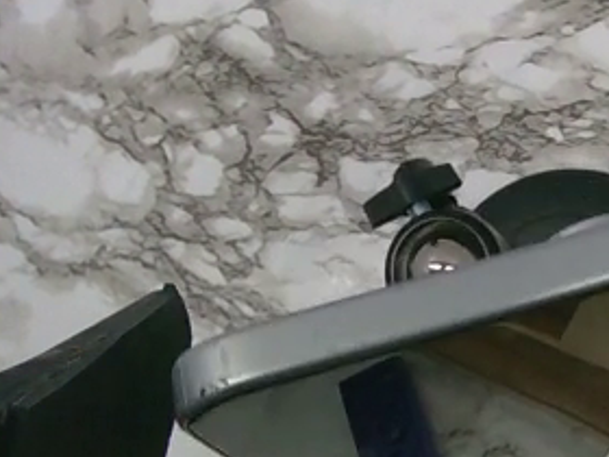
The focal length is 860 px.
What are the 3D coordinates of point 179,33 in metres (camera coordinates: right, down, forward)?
(-0.062, -0.099, 0.449)

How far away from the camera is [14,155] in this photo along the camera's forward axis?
48.1cm

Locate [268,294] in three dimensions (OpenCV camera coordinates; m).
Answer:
(-0.015, 0.030, 0.402)

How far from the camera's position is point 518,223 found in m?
0.344

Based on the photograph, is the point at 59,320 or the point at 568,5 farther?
the point at 59,320

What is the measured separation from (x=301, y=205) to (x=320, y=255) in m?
0.026

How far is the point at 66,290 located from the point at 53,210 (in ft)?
0.141

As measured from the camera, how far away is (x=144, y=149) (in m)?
0.445

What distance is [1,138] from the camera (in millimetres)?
487

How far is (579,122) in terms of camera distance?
13.80 inches

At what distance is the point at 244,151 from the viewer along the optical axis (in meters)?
0.420

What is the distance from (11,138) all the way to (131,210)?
3.50 inches

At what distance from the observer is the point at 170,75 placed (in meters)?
0.446

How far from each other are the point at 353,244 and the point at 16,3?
249 mm

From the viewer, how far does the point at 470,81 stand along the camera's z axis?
375 millimetres

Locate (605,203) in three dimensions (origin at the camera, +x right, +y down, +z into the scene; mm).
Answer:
(121, -10, 330)

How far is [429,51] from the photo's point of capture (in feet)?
1.268

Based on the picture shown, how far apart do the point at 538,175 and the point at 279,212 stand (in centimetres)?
12.4

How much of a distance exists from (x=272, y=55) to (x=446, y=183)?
0.755ft
